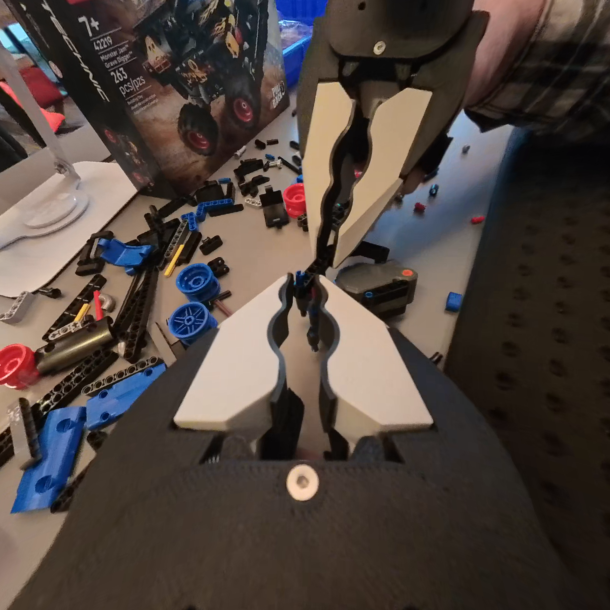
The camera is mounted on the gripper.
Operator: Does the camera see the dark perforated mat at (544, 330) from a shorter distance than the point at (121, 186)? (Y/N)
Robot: Y
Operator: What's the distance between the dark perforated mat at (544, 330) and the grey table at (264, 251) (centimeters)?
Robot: about 21.7 centimeters
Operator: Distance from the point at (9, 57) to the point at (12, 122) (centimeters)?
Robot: about 312.4 centimeters
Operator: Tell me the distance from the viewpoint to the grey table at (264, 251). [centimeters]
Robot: about 24.7 centimeters
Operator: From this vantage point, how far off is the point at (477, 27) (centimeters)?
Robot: about 11.6 centimeters
